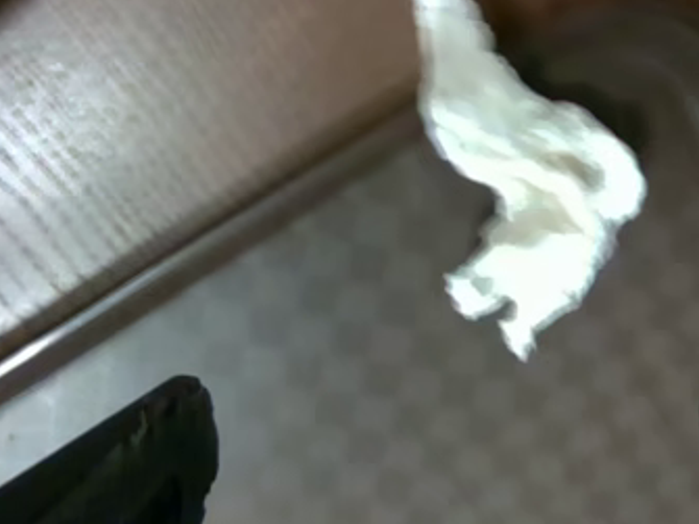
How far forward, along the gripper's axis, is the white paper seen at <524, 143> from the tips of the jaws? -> 90mm
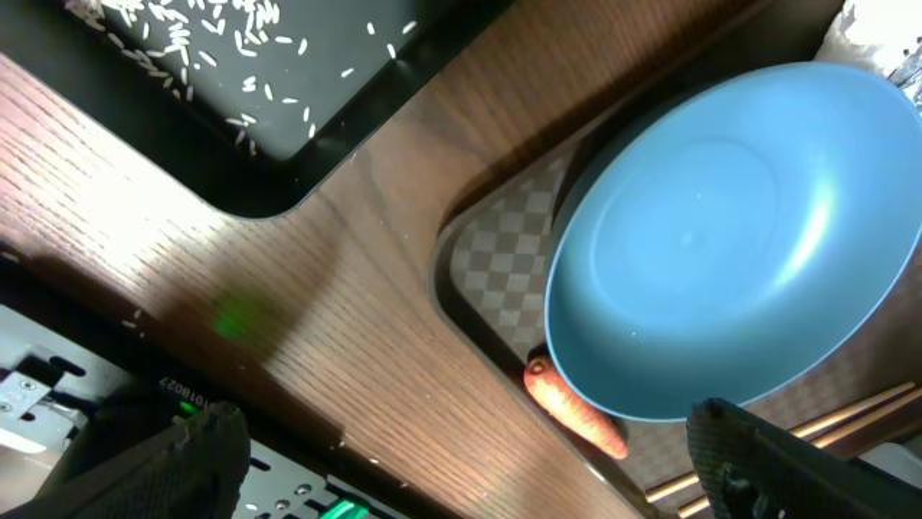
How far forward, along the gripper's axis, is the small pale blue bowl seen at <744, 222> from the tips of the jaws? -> 180mm
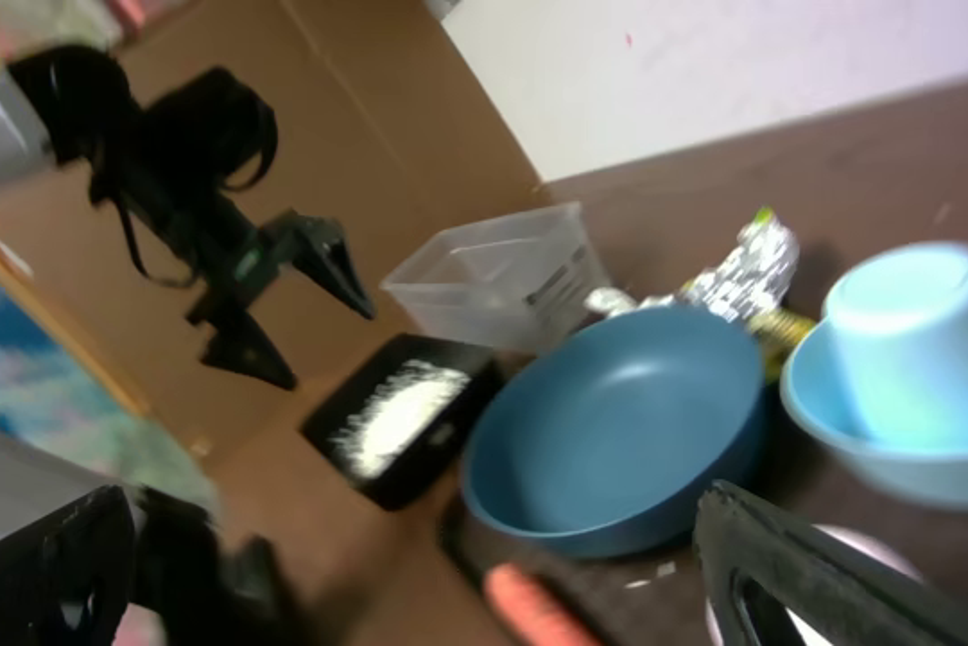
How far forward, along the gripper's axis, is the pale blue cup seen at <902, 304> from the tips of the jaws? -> 143mm
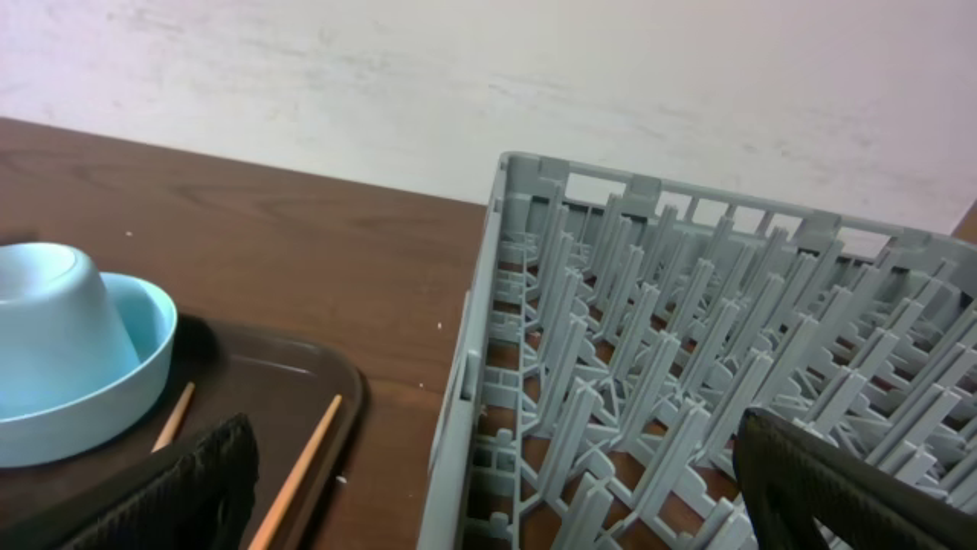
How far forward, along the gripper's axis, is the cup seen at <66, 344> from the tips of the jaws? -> 125mm
